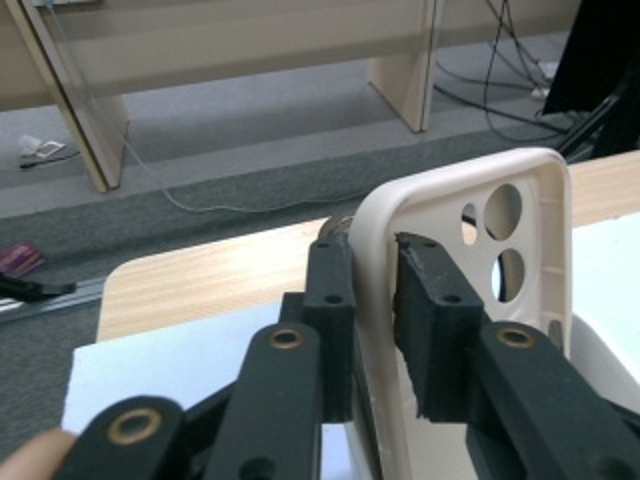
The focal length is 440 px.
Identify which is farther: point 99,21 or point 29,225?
point 29,225

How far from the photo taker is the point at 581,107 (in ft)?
4.50

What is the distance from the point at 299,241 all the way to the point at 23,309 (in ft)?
3.80

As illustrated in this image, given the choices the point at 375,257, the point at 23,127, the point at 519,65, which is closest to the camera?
the point at 375,257

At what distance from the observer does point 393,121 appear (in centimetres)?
184.3

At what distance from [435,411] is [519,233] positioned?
6.9cm

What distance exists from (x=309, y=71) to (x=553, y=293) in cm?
233.7

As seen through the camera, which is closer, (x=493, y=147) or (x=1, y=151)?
(x=493, y=147)

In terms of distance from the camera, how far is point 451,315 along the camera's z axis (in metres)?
0.07

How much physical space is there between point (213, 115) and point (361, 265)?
2061 millimetres

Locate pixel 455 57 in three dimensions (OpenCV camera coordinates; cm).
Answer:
(67.9, -91.9, 214.6)

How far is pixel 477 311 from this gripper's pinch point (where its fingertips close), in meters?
0.04

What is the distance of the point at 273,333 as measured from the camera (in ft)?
0.24

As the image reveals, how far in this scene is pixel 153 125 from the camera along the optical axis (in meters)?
1.98

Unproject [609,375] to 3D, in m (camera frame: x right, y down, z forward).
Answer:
(0.093, 0.043, 0.135)

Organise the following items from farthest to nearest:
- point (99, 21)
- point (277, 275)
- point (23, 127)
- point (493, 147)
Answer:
point (23, 127), point (493, 147), point (99, 21), point (277, 275)

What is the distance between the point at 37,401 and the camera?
1029mm

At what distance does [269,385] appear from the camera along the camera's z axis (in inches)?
2.38

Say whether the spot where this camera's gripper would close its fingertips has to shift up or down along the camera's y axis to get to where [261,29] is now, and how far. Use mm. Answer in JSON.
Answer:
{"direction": "up", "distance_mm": 679}

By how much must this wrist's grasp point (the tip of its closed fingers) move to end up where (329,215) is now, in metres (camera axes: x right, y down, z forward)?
(0.017, -0.089, 1.310)

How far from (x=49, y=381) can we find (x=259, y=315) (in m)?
1.03

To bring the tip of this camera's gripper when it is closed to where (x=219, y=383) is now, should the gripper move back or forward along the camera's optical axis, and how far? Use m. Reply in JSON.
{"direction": "forward", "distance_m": 0.145}

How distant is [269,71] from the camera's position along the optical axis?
148.7 cm

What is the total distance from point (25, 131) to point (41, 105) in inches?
30.35

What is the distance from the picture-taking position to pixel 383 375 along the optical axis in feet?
0.31

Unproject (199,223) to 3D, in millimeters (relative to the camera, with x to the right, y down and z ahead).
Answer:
(-397, -56, 1448)

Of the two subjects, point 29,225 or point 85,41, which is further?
point 29,225
